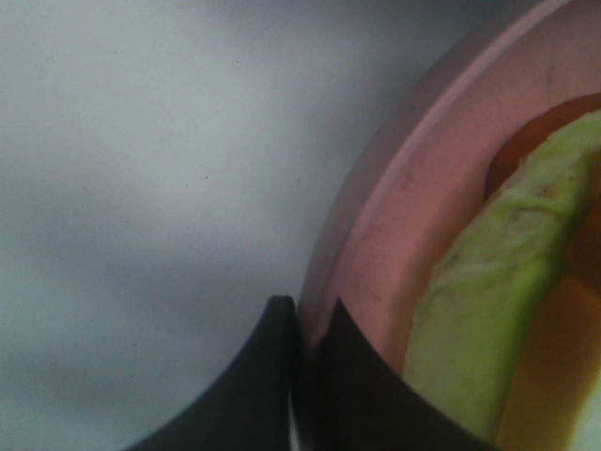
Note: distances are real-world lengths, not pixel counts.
Input: How much distance lies between the spot at pixel (x=305, y=235) and the spot at pixel (x=195, y=396), point to point?
Output: 98 mm
Input: farther from camera: the spot at pixel (x=95, y=342) or the spot at pixel (x=505, y=137)?
Output: the spot at pixel (x=95, y=342)
Input: In this picture, how far from the camera is the spot at pixel (x=305, y=235)?
Output: 237 mm
Input: Distance of the spot at pixel (x=417, y=181) from the lens?
Output: 112 mm
